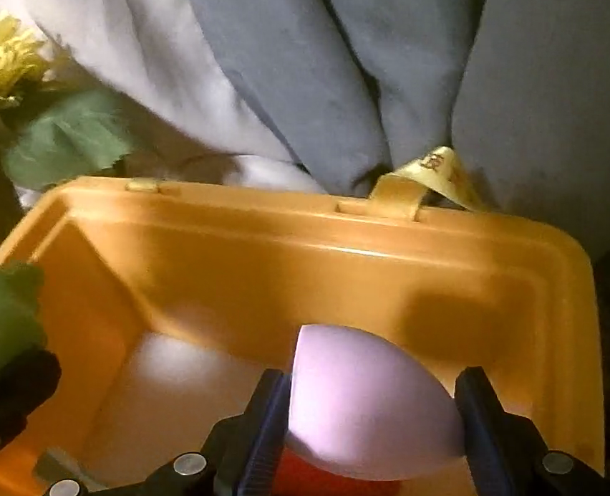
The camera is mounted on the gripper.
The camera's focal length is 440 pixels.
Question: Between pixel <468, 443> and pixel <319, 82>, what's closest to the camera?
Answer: Pixel <468, 443>

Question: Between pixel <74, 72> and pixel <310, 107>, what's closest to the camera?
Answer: Pixel <310, 107>

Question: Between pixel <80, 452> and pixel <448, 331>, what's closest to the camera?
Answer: Pixel <448, 331>

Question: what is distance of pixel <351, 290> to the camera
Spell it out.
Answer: Twenty-one centimetres

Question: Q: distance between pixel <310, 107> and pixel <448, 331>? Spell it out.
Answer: Fourteen centimetres

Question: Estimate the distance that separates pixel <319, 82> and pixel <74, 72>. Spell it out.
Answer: Nineteen centimetres

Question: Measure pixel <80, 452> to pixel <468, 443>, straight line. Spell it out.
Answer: Twenty-seven centimetres

